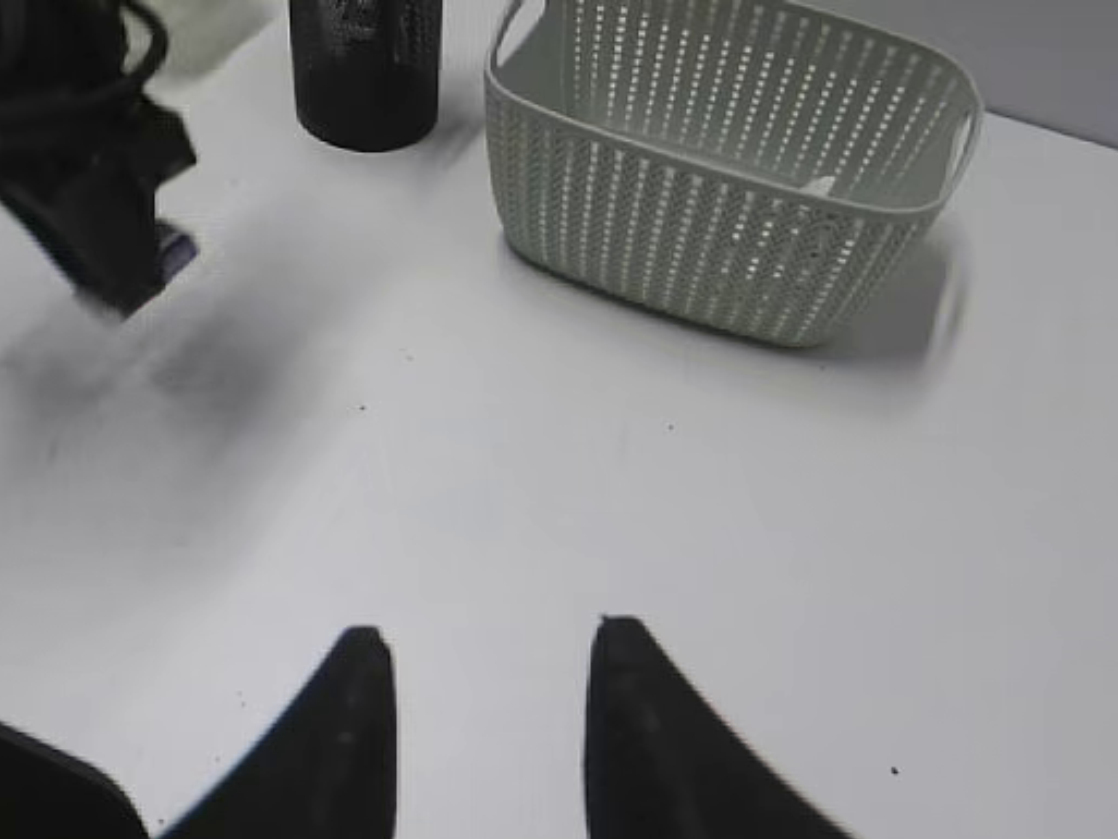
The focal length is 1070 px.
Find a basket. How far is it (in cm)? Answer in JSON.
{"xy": [705, 110], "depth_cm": 54.9}
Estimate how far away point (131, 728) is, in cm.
34.8
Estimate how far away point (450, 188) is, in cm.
54.0
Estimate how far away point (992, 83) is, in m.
0.620
